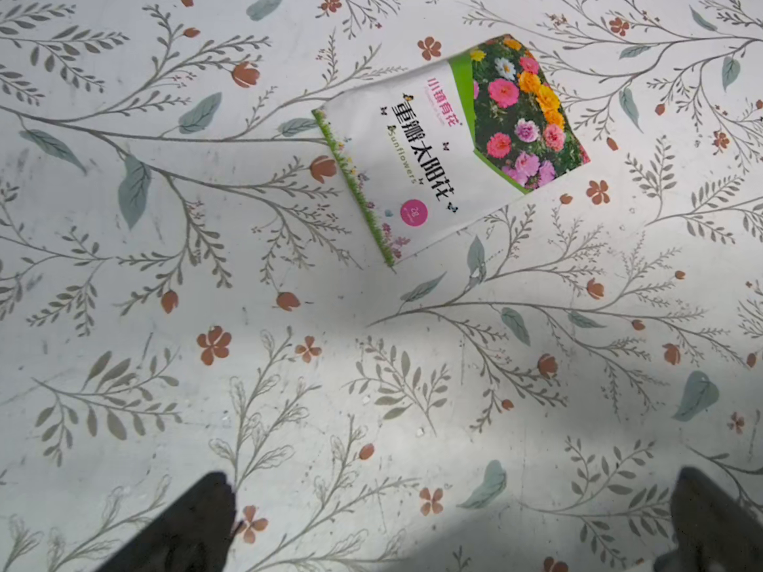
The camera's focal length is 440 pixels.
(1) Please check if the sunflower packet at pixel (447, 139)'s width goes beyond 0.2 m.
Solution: no
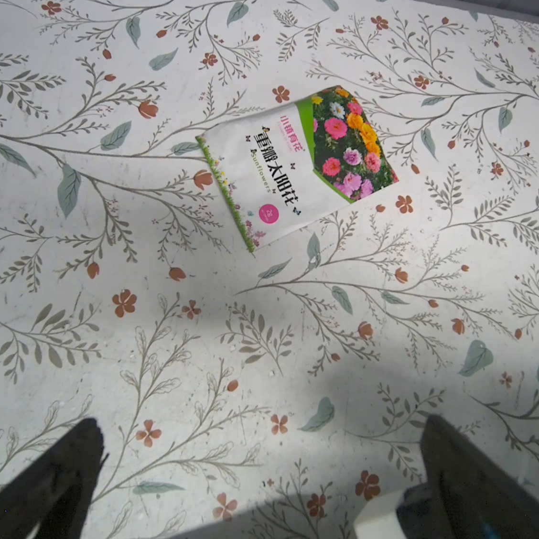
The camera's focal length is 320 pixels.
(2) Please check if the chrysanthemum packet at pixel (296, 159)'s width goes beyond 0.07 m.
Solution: yes
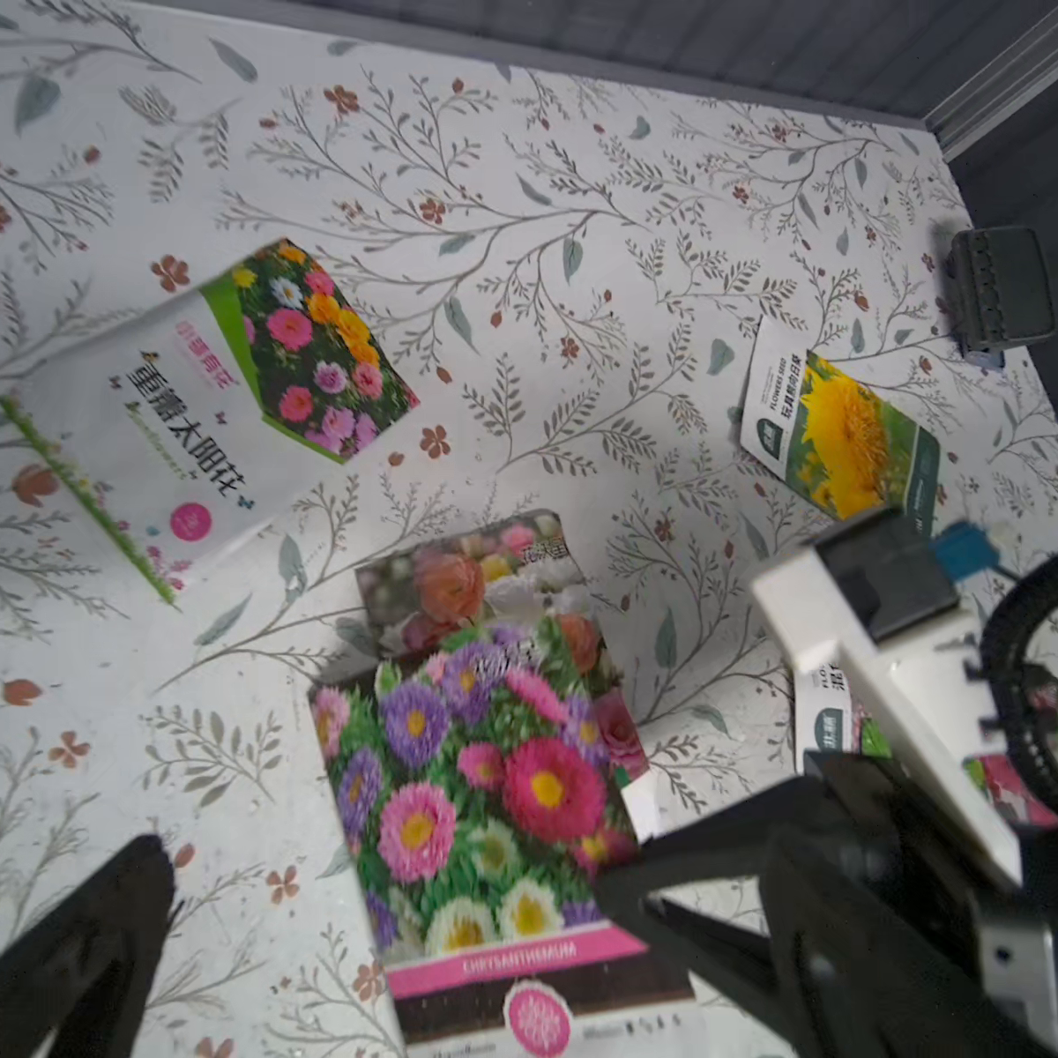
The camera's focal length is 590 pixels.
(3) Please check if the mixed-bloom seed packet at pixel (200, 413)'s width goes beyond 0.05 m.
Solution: yes
